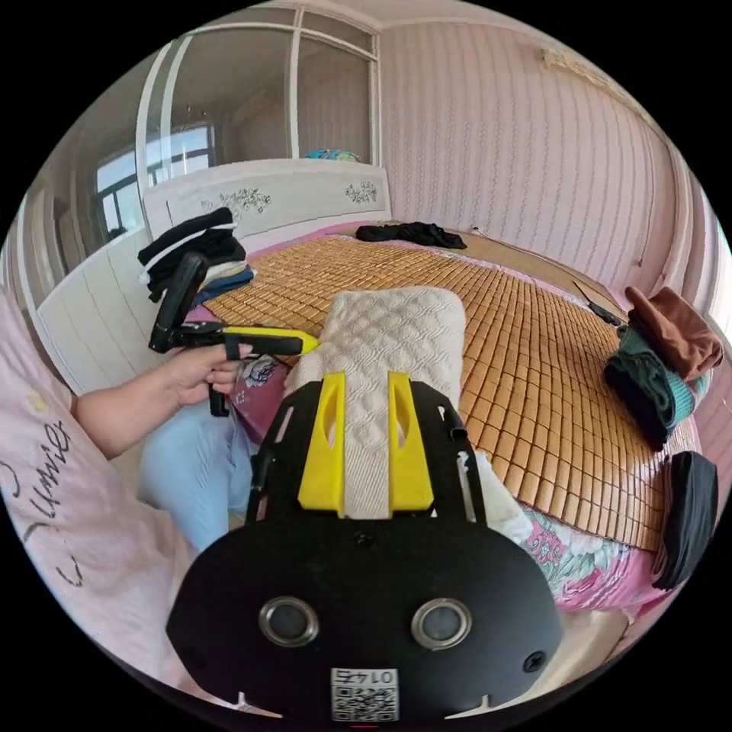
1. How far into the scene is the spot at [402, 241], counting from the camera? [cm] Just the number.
108.2
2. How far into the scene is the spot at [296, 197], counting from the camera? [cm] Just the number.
107.4
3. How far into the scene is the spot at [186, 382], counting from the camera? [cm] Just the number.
19.6
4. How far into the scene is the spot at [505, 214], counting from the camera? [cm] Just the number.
124.9
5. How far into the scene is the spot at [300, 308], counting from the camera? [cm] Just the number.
51.8
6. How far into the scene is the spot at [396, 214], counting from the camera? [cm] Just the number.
181.0
